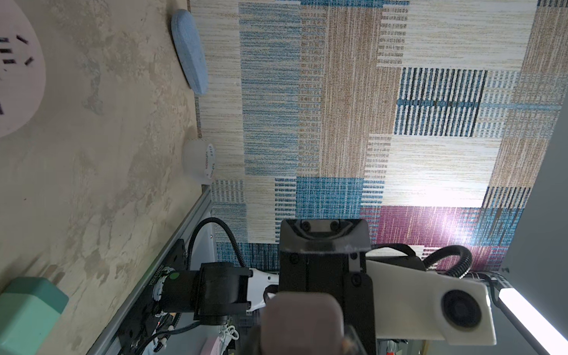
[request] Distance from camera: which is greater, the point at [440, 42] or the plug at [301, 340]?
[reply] The more distant is the point at [440, 42].
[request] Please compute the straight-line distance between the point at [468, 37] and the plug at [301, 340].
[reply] Looks like 0.74 meters.
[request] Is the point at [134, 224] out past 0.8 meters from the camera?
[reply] no
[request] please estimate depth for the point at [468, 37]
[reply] The depth is 0.57 meters.
